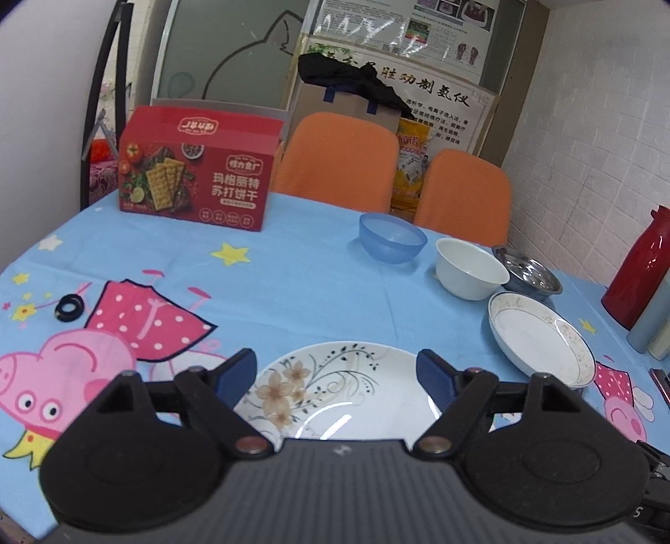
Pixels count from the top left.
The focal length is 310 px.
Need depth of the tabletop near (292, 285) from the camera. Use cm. ~32.9 cm.
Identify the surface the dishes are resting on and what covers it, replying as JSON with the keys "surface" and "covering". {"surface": "table", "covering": "light blue cloth with pink cartoon pigs and yellow stars"}
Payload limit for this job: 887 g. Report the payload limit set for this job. The payload limit is 887 g.
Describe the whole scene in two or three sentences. A table covered with a light blue cartoon cloth holds a red cracker box, several bowls and two white plates, one of them right in front of a black gripper. Two orange chairs stand on the far side, with a cardboard box and printed posters behind them. A white tiled wall is on the right, with a red flask-like container near the table's edge.
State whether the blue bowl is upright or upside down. The blue bowl is upright.
